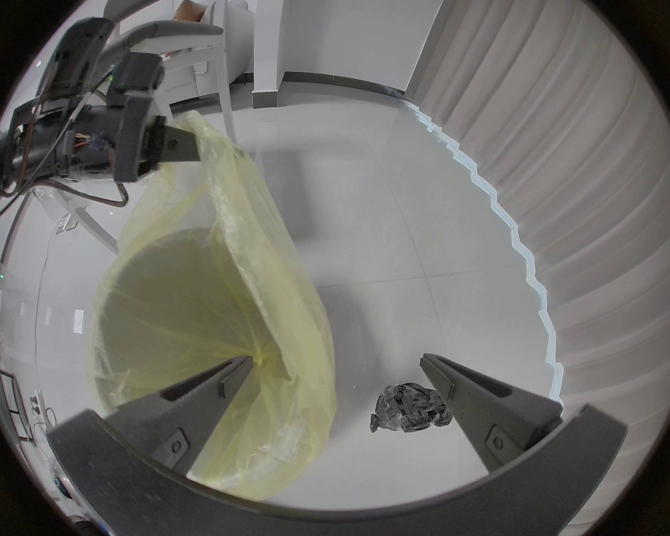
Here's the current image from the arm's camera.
### Tell me how far it is between the point at column 464, row 135 and the point at column 319, row 193.
1) 444.5 centimeters 2) 877.2 centimeters 3) 225.3 centimeters 4) 114.1 centimeters
4

### How far does the point at column 464, row 135 lie from the point of view of this shot?
1) 45.2 centimeters 2) 12.9 centimeters 3) 24.1 centimeters 4) 84.6 centimeters
4

### How far off is the point at column 390, row 259 from whoever took this picture?
1) 27.3 centimeters 2) 46.5 centimeters
2

### Next, the distance between the point at column 402, row 419 and the point at column 390, row 259.
1) 67.3 centimeters 2) 35.8 centimeters
2

### Is the distance from the camera to the point at column 241, row 129 greater than the distance to the point at column 319, row 193?
1) Yes 2) No
1

